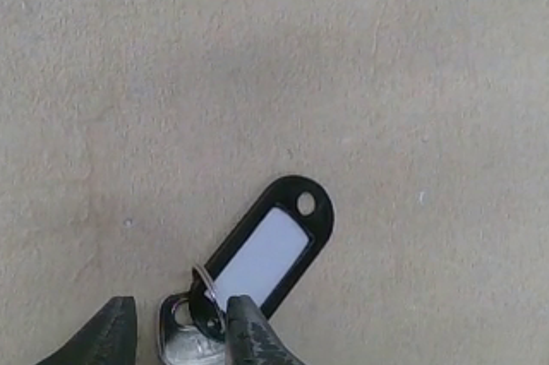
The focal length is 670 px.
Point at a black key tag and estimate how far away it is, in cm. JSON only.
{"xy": [268, 252], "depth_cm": 17.1}
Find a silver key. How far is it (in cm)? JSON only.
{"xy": [187, 352], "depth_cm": 16.6}
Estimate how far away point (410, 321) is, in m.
0.187
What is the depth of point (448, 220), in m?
0.191
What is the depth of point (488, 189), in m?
0.195
